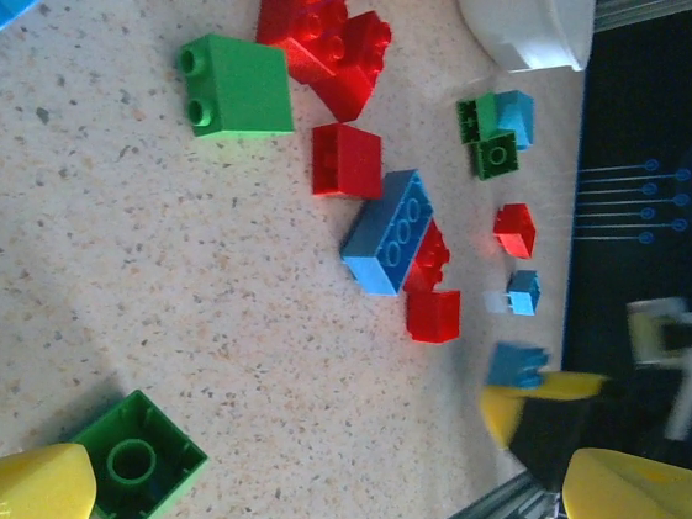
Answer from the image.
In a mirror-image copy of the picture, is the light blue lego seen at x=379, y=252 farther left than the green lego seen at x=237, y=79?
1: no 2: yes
2
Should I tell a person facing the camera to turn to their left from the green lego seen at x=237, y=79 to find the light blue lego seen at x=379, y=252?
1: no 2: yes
2
